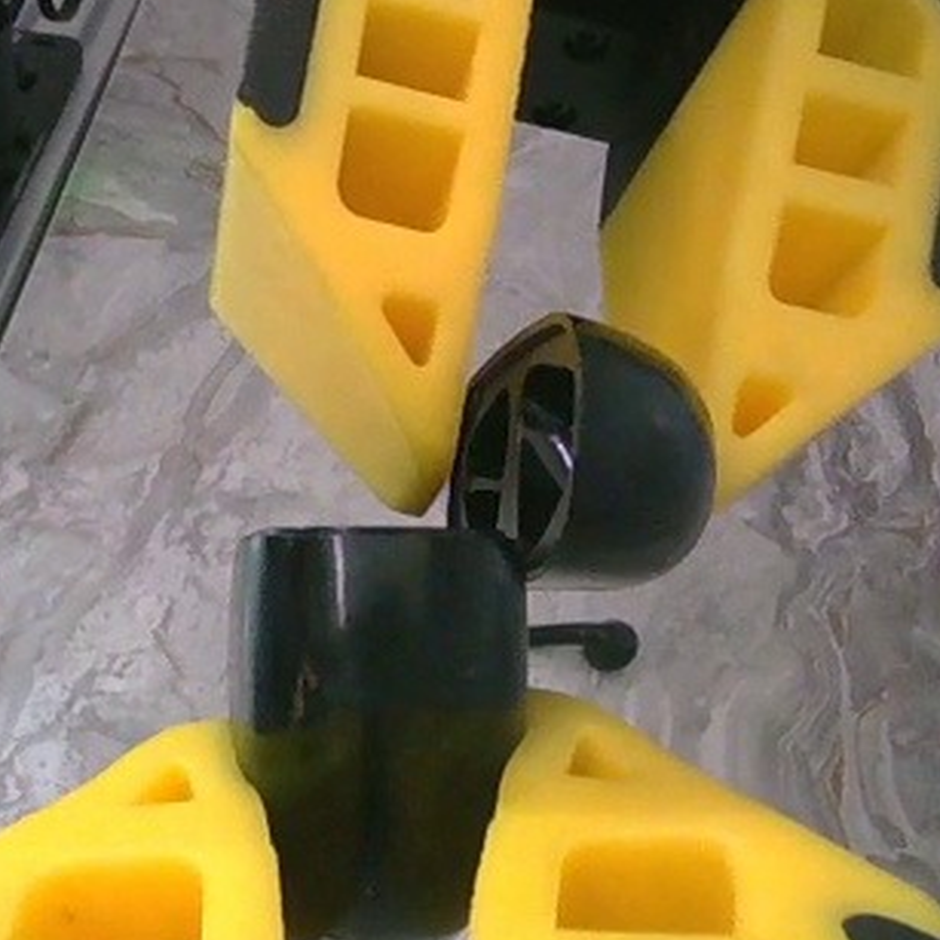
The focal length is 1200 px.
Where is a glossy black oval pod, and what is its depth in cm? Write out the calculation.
Location: (378, 641)
Endpoints: (237, 745), (515, 745)
Size in the image = 515 - 237 = 278 px
Real size ≈ 1.9 cm
Depth = focal length · real size / size in the image = 1200 · 1.9 / 278 = 8.2 cm
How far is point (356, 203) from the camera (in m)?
0.115
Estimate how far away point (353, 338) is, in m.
0.104
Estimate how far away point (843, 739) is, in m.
0.333
